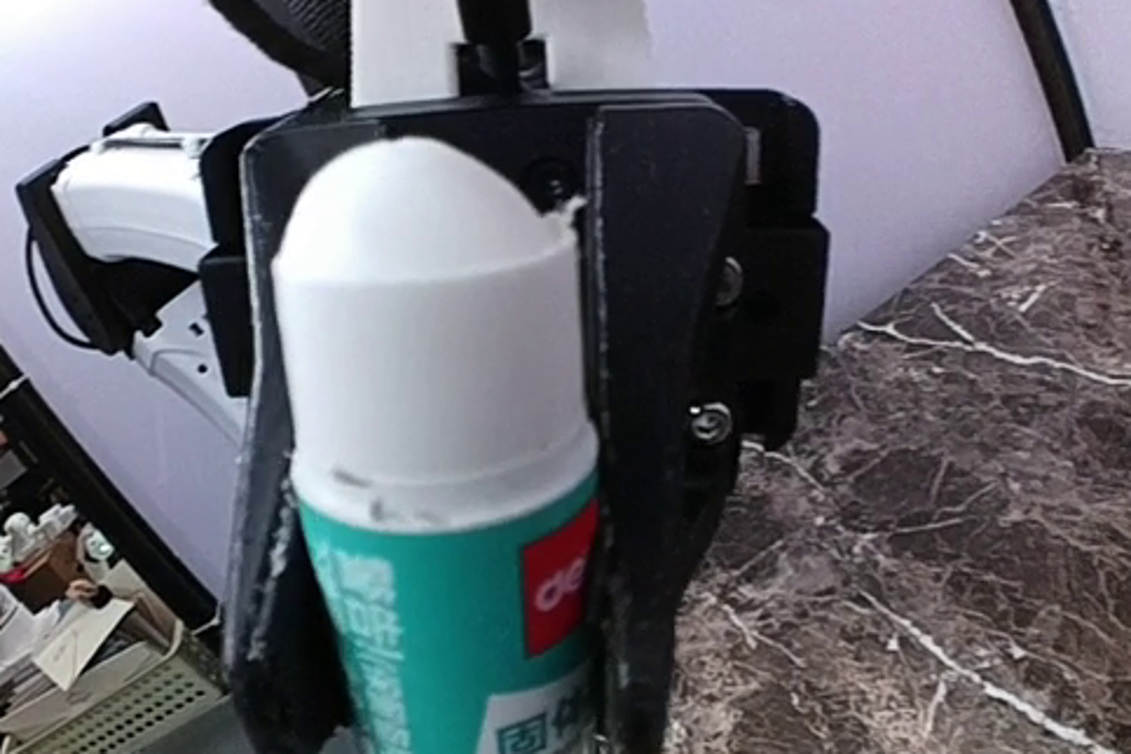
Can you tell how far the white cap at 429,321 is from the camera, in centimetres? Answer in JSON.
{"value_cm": 4.6}
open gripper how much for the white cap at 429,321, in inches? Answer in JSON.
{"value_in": 0.7}
